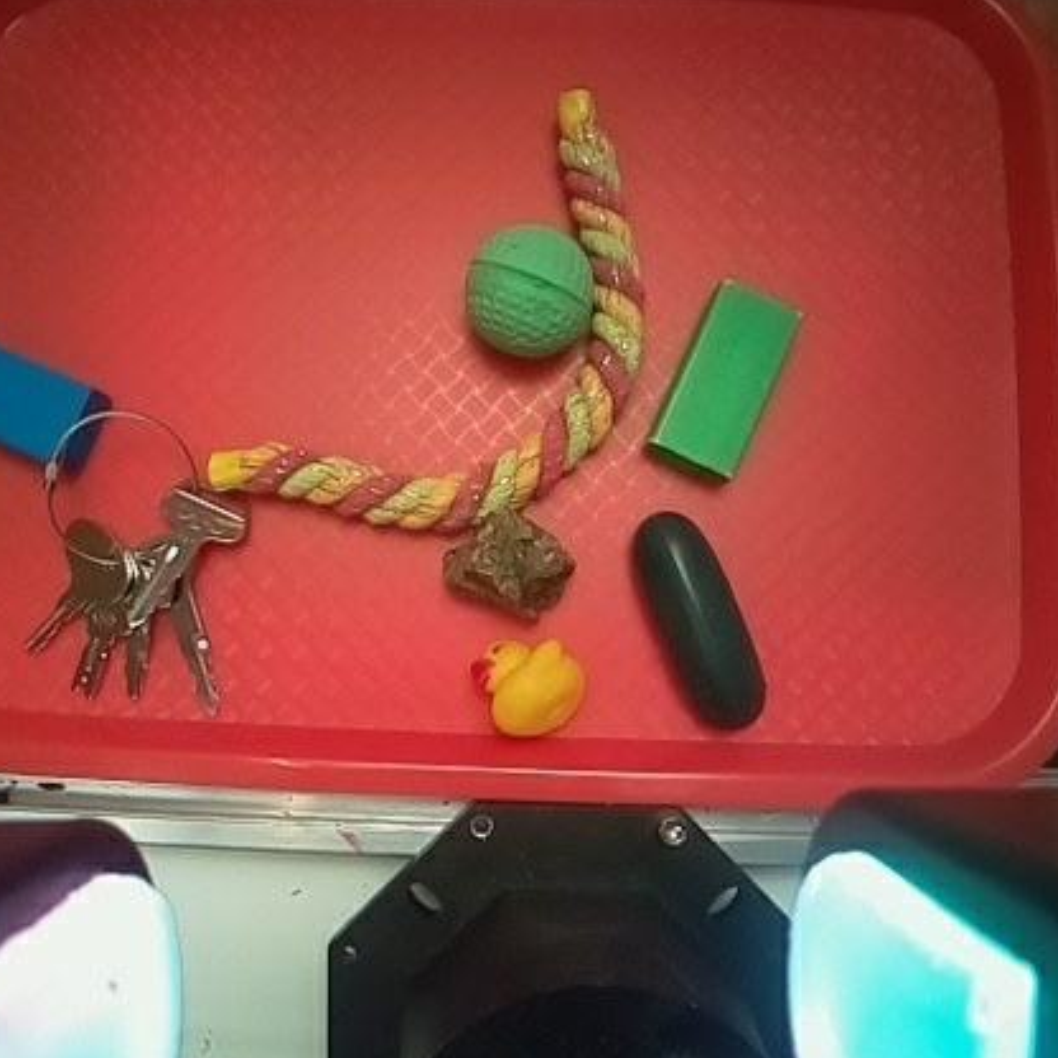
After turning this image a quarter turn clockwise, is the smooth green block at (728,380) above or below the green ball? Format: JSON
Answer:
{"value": "below"}
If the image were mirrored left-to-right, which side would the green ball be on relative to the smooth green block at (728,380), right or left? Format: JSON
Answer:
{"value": "right"}
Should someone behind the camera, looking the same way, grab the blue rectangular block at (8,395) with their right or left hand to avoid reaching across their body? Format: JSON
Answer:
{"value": "left"}
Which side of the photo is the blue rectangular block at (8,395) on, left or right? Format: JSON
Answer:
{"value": "left"}
